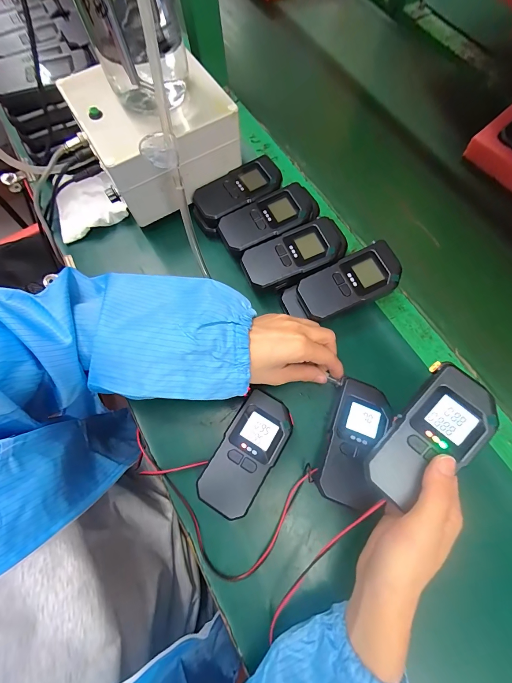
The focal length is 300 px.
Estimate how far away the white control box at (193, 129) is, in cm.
36.5
